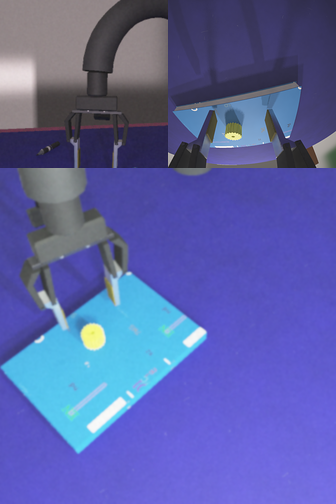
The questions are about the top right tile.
Compute the lateral displacement of the book at (244, 114) from the center of the fingertips. Give it in millimeters.
right 6
From the tips of the fingers, how far forward along the approach axis is the book at (244, 114) in millimeters? Number only.
10
